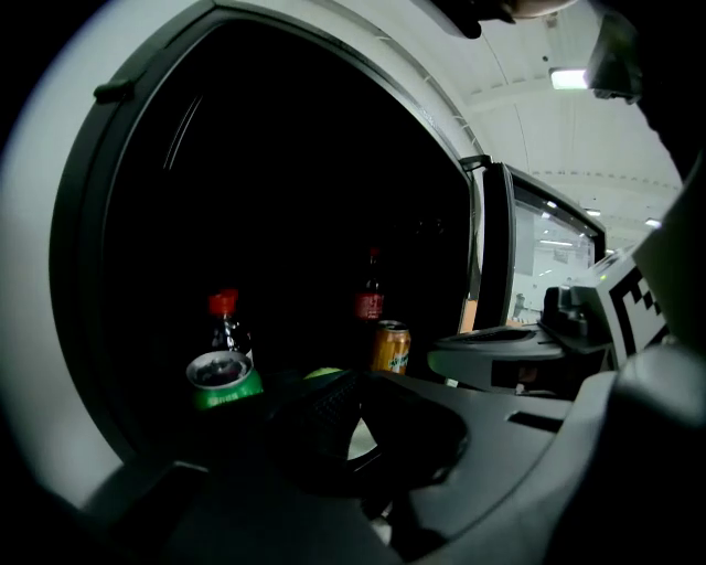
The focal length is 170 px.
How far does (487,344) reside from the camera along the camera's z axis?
4.08 inches

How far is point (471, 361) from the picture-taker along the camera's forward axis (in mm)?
108

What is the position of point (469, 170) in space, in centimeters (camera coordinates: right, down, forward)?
(18.5, -18.1, 20.6)

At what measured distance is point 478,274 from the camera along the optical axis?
232 mm

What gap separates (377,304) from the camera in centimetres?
28.5

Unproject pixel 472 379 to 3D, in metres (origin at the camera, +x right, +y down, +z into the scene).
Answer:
(0.094, 0.077, 0.105)

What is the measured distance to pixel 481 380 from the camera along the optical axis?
10.0 centimetres

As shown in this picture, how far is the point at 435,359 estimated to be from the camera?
13.0 cm

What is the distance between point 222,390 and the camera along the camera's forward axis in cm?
8.3

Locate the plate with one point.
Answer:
(363, 438)

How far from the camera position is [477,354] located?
10.5 cm
